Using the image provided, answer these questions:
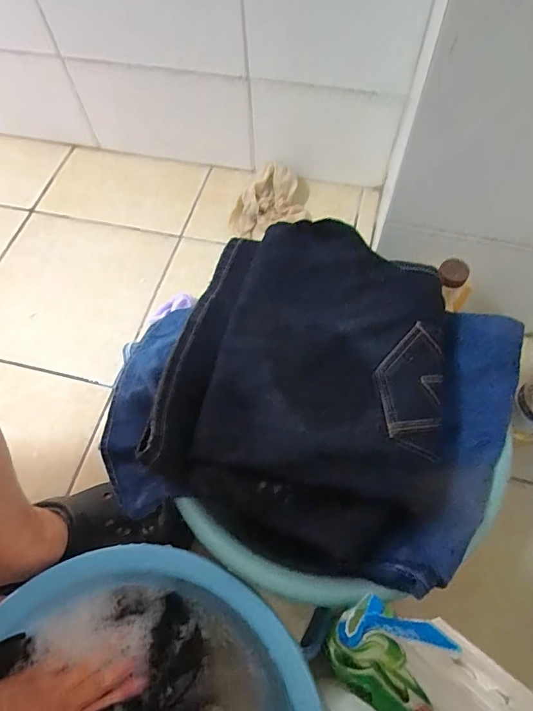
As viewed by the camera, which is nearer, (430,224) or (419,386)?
(419,386)

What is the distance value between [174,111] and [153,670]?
112.0cm

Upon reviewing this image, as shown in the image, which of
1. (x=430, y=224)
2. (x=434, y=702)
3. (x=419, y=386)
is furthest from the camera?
(x=430, y=224)

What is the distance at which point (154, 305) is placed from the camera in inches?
29.04

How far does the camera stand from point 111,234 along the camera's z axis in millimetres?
860

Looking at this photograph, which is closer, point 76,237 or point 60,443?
point 60,443

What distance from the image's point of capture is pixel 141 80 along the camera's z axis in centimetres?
93.3

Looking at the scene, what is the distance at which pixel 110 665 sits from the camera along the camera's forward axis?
450 mm

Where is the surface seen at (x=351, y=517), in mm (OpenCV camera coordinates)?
(81, 155, 415)

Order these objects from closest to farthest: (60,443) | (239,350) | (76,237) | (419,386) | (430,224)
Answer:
(419,386) < (239,350) < (430,224) < (60,443) < (76,237)

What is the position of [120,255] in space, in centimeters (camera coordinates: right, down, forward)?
(-27.9, -19.1, 82.5)

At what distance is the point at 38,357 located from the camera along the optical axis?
0.719 meters

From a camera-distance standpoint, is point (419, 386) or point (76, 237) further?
point (76, 237)

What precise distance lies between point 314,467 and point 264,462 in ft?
0.162

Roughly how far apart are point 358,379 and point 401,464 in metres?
0.092

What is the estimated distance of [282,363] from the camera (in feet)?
1.510

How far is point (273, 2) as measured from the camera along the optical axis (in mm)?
708

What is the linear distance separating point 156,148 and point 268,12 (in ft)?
2.081

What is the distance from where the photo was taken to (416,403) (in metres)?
0.422

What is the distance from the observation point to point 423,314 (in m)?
0.441

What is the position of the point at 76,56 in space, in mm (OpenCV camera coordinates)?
(-396, -621, 900)

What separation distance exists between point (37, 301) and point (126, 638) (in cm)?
58.8

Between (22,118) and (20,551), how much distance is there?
3.467 ft
